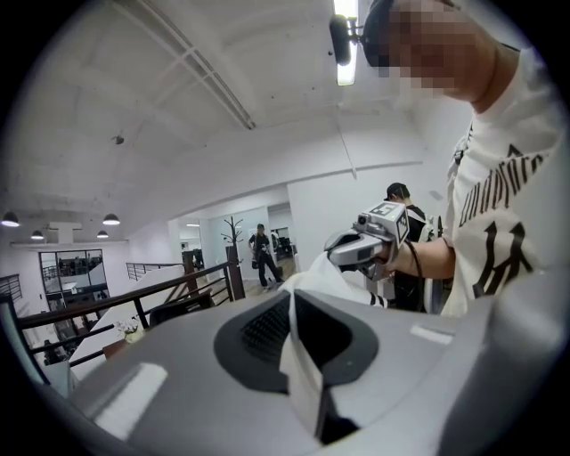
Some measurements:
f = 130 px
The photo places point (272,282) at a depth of 3.84 m.
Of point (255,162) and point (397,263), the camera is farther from point (255,162).
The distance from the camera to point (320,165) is 1.96 m.
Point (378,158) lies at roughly 1.75 m from the camera.
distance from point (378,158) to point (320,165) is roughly 0.96 m
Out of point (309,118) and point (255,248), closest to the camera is point (309,118).
